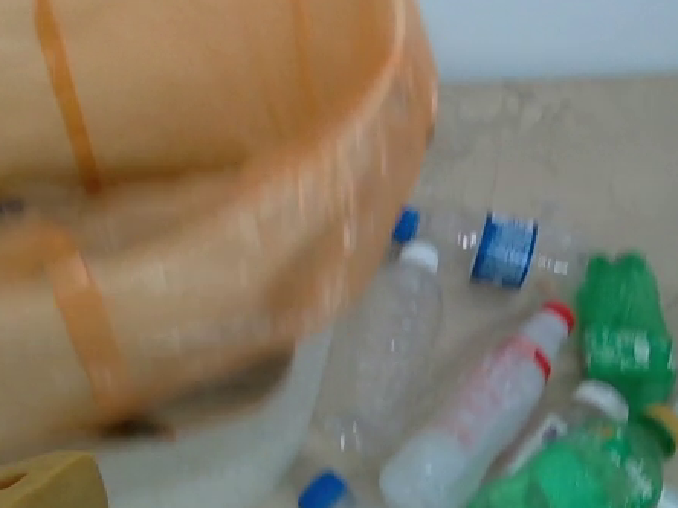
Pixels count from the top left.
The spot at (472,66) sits 0.67 metres from the camera.
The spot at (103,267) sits 0.13 metres from the camera.
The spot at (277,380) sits 0.18 metres from the camera.
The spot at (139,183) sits 0.42 metres from the camera.
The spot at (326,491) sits 0.35 metres from the camera.
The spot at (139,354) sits 0.14 metres from the camera.
